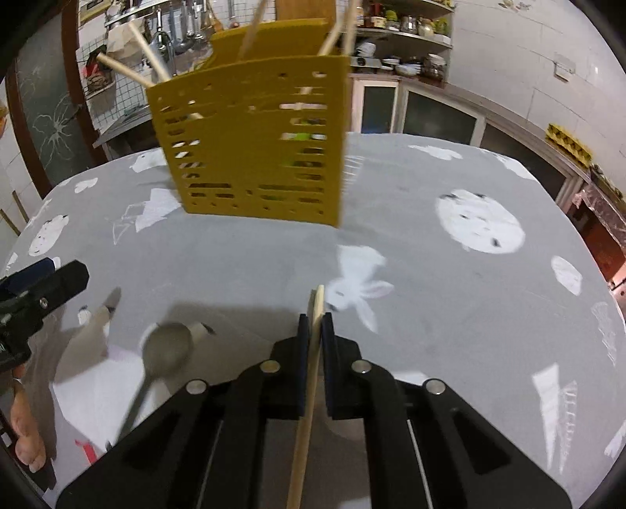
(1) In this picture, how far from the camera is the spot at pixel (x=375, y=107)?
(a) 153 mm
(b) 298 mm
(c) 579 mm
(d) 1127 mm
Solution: d
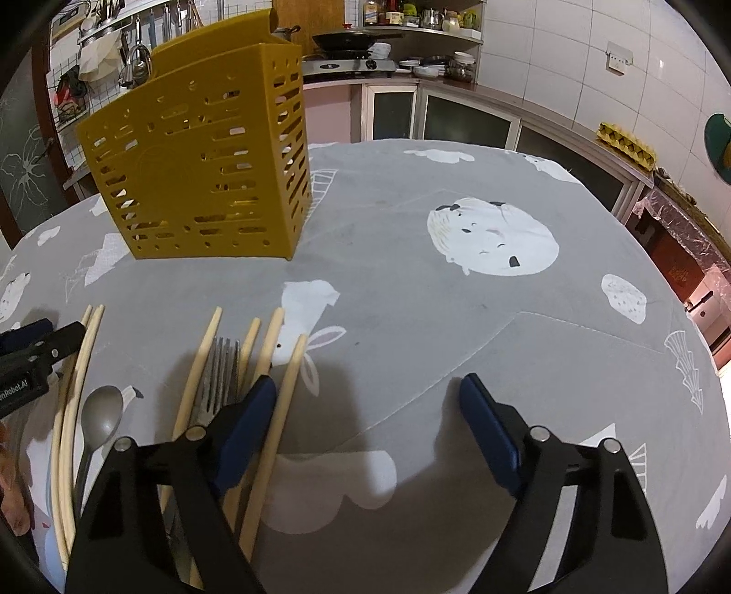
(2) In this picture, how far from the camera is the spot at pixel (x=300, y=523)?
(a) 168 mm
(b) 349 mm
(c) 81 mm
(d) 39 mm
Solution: c
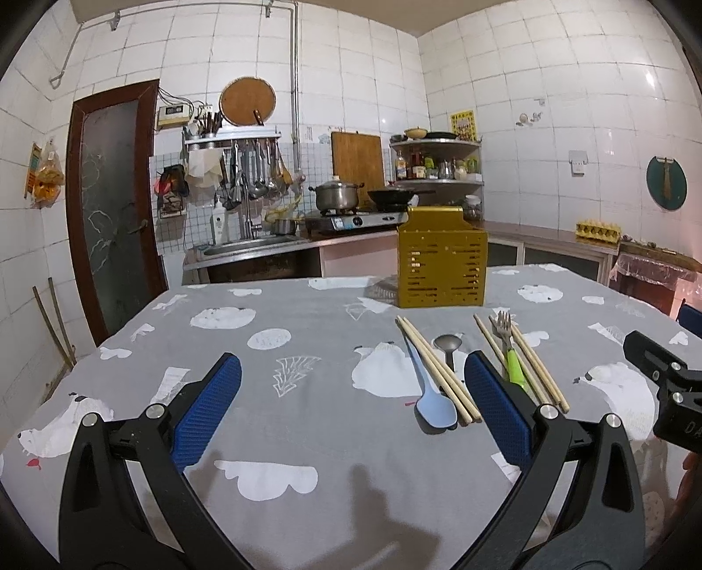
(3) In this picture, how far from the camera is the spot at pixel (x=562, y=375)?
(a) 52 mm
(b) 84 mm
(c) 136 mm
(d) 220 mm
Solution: d
